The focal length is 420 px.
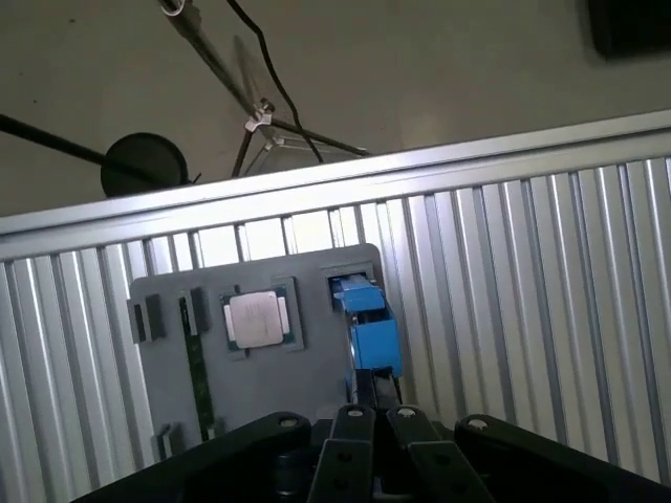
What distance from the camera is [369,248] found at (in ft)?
1.111

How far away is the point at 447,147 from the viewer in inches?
13.46

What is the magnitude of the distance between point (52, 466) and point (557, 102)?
1.326 m

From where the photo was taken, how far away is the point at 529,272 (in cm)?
34.2

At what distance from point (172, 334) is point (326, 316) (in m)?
0.125

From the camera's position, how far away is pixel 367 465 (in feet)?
0.283

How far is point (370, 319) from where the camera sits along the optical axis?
20.1cm

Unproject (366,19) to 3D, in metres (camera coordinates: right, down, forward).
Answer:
(0.088, -0.664, 1.148)

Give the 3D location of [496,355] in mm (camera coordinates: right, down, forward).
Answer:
(134, 81, 342)

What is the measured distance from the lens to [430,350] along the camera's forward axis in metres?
0.343

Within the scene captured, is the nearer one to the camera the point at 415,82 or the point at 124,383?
the point at 124,383

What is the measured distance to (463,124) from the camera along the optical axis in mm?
1149

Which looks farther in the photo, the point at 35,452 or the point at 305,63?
the point at 305,63

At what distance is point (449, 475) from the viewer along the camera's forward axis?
0.084 m

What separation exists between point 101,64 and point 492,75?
1.090m

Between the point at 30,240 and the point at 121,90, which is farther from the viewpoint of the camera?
the point at 121,90

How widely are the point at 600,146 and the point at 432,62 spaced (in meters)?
0.926

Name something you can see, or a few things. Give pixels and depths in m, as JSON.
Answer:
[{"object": "green memory stick", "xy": [192, 367], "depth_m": 0.317}, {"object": "disk", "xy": [365, 325], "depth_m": 0.189}, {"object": "small square silver chip", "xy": [256, 319], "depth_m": 0.324}]
